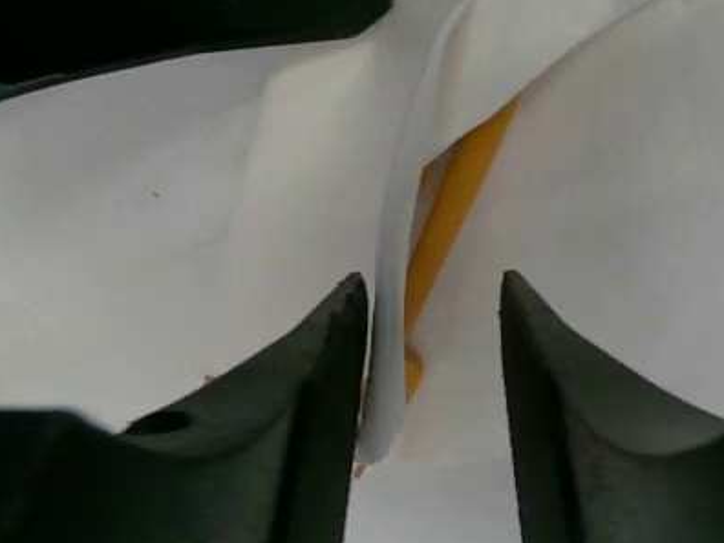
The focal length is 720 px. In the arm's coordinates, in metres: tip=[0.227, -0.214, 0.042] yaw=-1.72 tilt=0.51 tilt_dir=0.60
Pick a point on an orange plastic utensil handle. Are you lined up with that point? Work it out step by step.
Orange plastic utensil handle: pixel (461, 183)
Where the gripper would land: (482, 209)
Gap right in the image ~ -0.004 m
Gap up in the image ~ 0.008 m
Image right, in the arm's axes = (cos(yaw), sin(yaw)) = (cos(-1.72), sin(-1.72)) = (-0.149, -0.989)
Image up, in the arm's axes = (-sin(yaw), cos(yaw)) = (0.989, -0.149)
Move = gap right * image right + gap up * image up = -0.004 * (-0.149, -0.989) + 0.008 * (0.989, -0.149) = (0.009, 0.003) m
Target = tip + move = (0.227, -0.214) + (0.009, 0.003) = (0.236, -0.211) m
Distance to move = sqrt(0.009**2 + 0.003**2) = 0.009 m
Lined up (within 0.02 m)? 0.009 < 0.02, so yes
